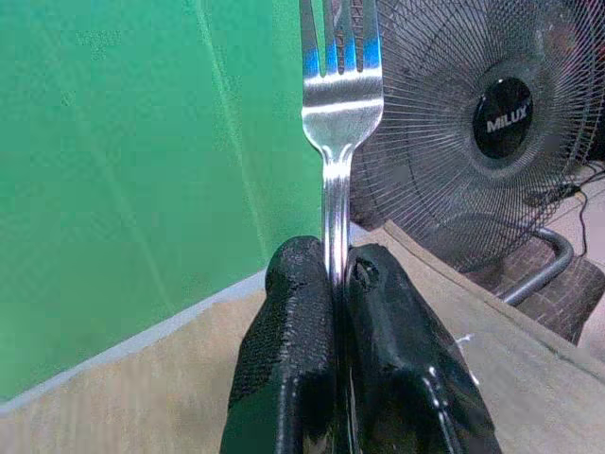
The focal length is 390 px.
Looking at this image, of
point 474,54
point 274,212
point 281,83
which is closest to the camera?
point 281,83

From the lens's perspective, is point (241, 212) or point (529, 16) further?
point (529, 16)

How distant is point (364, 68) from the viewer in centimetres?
11.8

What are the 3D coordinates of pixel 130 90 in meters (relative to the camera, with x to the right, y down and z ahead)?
(-0.106, -0.082, 0.231)

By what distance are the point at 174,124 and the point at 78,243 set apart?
101 mm

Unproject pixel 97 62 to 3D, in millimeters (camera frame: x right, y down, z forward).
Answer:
(-118, -93, 217)

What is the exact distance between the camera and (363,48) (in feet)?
0.392

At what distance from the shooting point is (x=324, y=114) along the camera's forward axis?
116 millimetres

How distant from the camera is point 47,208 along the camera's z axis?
9.28 inches

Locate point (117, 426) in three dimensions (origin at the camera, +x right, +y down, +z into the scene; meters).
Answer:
(-0.117, 0.123, 0.238)

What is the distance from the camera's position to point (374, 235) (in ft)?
1.125

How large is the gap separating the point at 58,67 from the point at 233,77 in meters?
0.101

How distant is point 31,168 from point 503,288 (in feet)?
2.015

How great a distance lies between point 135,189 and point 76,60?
83mm

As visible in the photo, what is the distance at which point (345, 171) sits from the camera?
0.109 metres

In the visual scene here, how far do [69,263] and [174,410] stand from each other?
0.118m

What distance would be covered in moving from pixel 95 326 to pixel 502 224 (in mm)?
556

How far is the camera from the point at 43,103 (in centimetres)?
21.2

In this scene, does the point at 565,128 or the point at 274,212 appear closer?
the point at 274,212

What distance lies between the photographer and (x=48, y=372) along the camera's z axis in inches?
10.91

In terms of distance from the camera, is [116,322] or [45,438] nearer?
[45,438]

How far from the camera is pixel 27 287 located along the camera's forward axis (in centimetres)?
24.8

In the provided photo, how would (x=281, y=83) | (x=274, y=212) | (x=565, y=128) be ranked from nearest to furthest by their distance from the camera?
1. (x=281, y=83)
2. (x=274, y=212)
3. (x=565, y=128)
